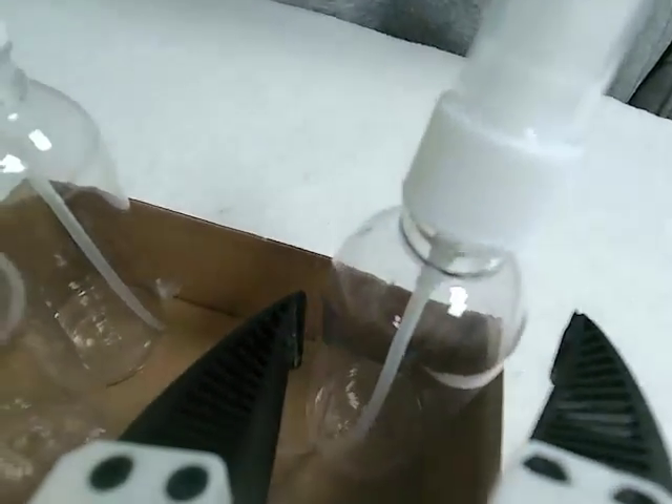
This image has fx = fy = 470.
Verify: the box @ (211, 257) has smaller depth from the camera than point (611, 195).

yes

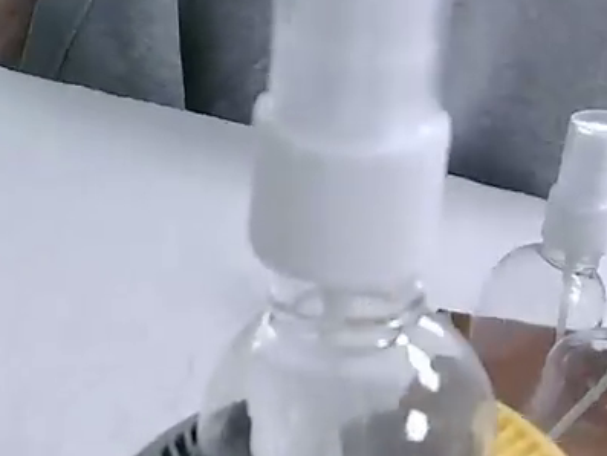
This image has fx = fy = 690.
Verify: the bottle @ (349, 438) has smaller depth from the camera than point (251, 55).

yes

